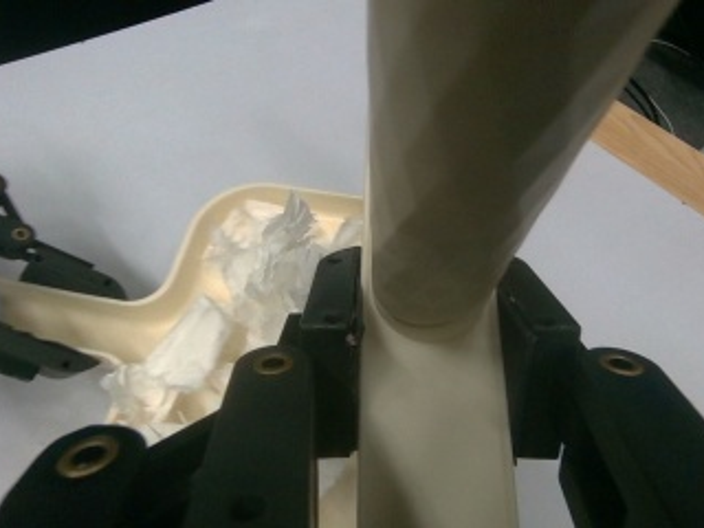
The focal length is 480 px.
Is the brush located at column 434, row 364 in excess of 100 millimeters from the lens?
no
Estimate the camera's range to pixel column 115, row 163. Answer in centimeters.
roughly 31 centimeters
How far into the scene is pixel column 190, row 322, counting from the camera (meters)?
roughly 0.19 meters
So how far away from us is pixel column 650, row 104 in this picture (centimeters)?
roughly 144 centimeters
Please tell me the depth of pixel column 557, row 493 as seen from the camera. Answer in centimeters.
roughly 22 centimeters
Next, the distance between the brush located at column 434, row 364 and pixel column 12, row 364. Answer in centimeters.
roughly 17 centimeters
